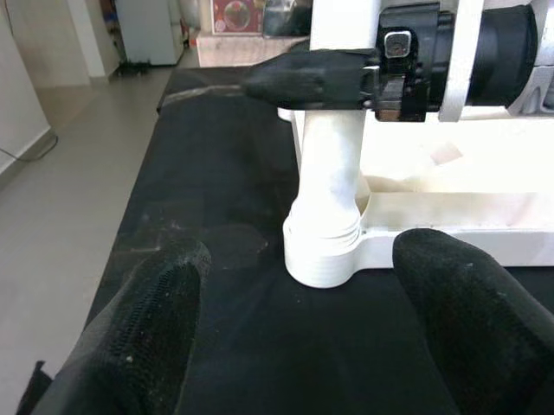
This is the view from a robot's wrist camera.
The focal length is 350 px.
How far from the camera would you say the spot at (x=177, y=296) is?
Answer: Around 7.6 centimetres
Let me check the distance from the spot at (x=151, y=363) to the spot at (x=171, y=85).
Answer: Around 69.8 centimetres
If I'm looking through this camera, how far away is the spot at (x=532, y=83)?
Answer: Around 16.6 centimetres
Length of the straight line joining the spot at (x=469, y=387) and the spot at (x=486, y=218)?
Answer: Around 23.4 centimetres
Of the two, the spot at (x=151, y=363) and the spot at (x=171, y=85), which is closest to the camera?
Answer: The spot at (x=151, y=363)
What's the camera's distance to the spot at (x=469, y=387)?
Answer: Around 7.0 centimetres
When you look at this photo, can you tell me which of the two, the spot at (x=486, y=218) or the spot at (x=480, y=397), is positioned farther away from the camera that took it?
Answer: The spot at (x=486, y=218)
